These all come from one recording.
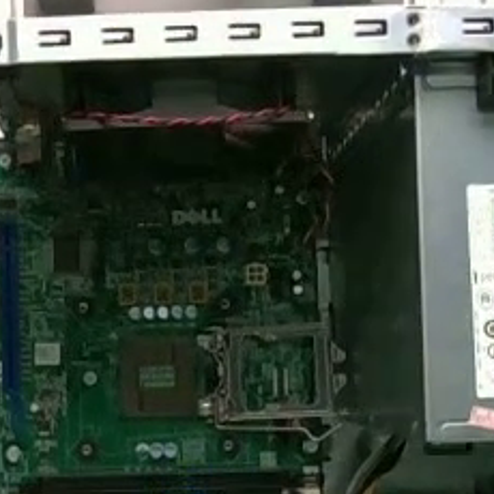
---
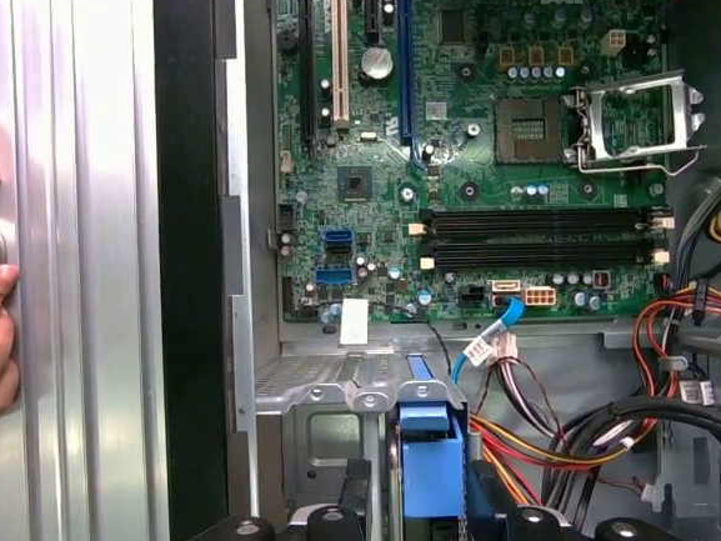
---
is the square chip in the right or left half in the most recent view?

Right

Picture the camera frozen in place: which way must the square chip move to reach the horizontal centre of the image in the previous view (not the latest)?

Right

